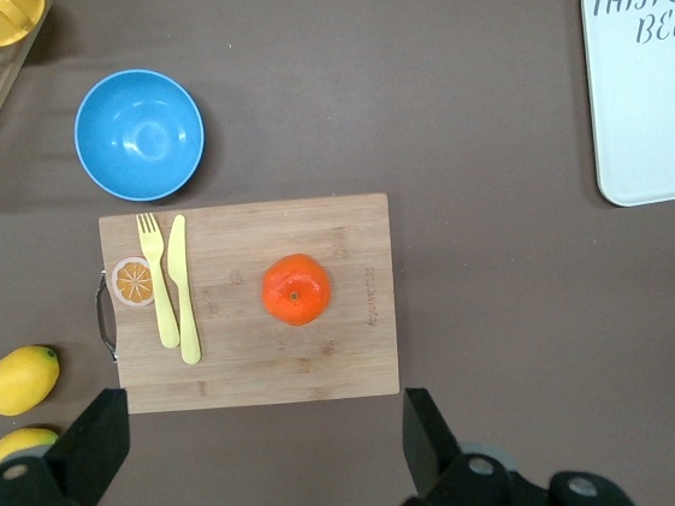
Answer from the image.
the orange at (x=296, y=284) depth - 48 cm.
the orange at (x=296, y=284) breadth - 7 cm.
